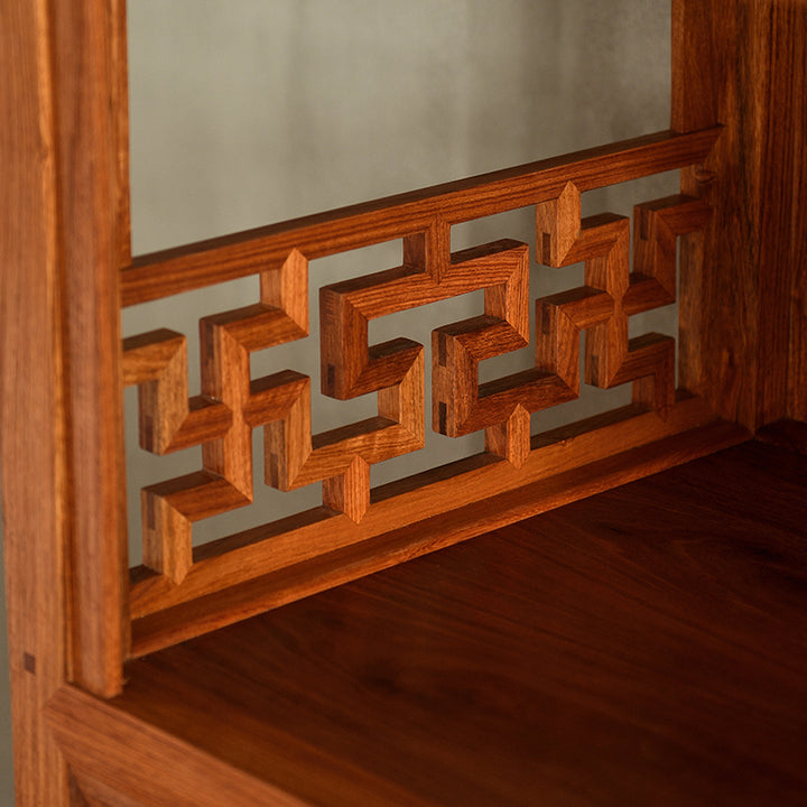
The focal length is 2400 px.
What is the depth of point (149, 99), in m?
1.181
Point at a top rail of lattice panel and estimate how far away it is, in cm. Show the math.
Position in the image: (408, 212)
Edges: (121, 284), (717, 136)
Span in the image = √((717 − 121)² + (284 − 136)²) = 614 px
Real span ≈ 27.4 cm
Distance = focal length × real span ÷ span in the image = 2400 × 27.4 ÷ 614 = 107.1 cm
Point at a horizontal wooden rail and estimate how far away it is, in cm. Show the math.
Position in the image: (428, 529)
Edges: (132, 628), (738, 426)
Span in the image = √((738 − 132)² + (628 − 426)²) = 639 px
Real span ≈ 29.7 cm
Distance = focal length × real span ÷ span in the image = 2400 × 29.7 ÷ 639 = 111.5 cm
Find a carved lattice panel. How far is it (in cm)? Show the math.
Position in the image: (396, 377)
Edges: (145, 516), (705, 206)
Span in the image = √((705 − 145)² + (516 − 206)²) = 640 px
Real span ≈ 29.0 cm
Distance = focal length × real span ÷ span in the image = 2400 × 29.0 ÷ 640 = 108.8 cm
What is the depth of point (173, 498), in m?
1.024
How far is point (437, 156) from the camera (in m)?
1.282
